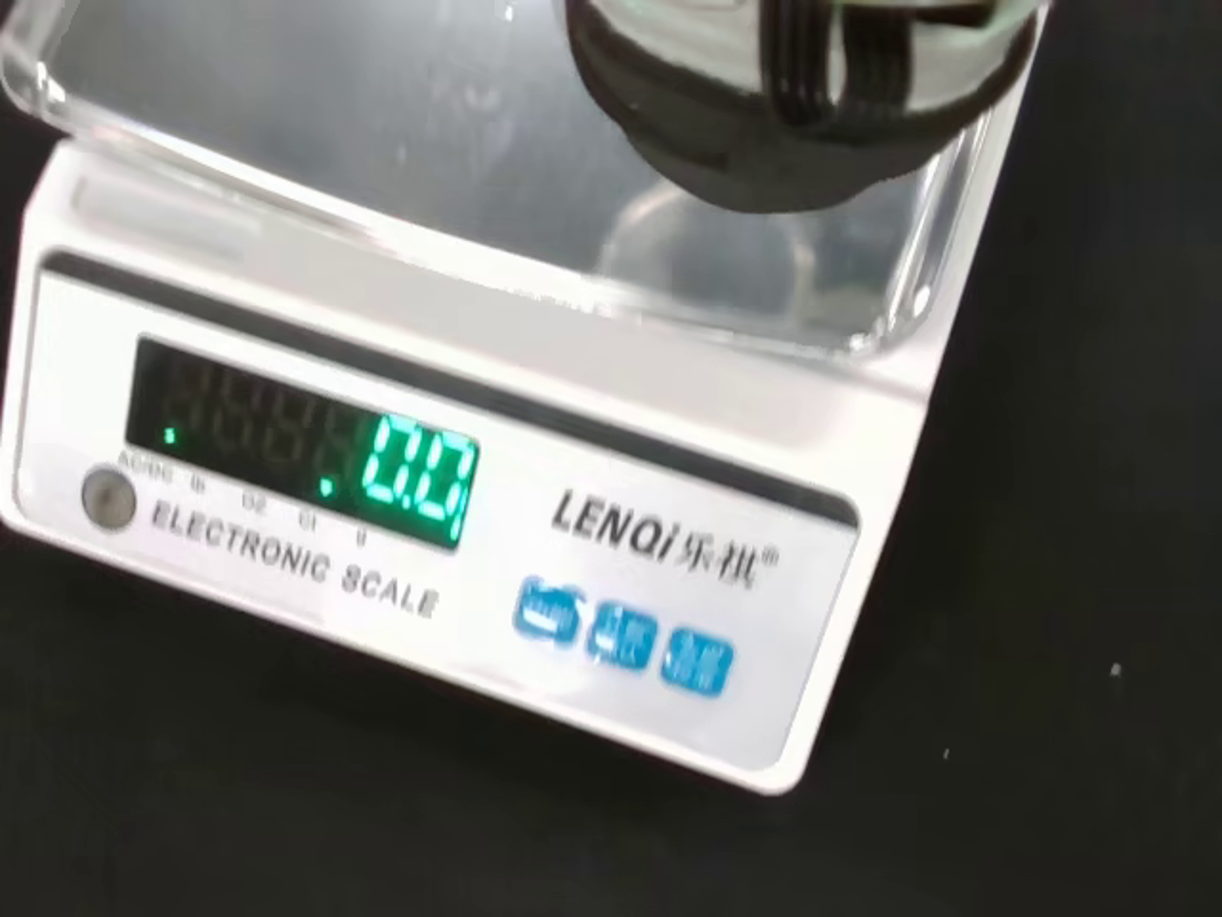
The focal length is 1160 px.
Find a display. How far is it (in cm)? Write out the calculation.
Location: (392, 472)
Opposite edges: (132, 392), (470, 496)
Apparent span = sqrt((470 - 132)^2 + (496 - 392)^2) = 354 px
Real span ≈ 7.4 cm
Depth = focal length * real span / apparent span = 1160 * 7.4 / 354 = 24.2 cm
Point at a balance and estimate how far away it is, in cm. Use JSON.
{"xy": [461, 339], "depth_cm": 22.7}
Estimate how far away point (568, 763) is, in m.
0.26
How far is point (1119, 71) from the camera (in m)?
0.29
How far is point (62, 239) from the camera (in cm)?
23.7
